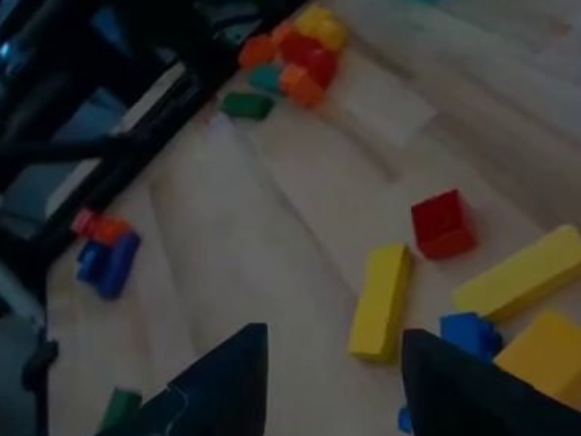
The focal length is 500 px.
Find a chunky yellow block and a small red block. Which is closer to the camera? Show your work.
Chunky yellow block: pixel (555, 260), depth ≈ 25.6 cm
Small red block: pixel (439, 216), depth ≈ 30.2 cm
Compare the depths: 25.6 < 30.2
Closer: chunky yellow block
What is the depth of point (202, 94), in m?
0.619
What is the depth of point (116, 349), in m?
0.485
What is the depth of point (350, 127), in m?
0.428
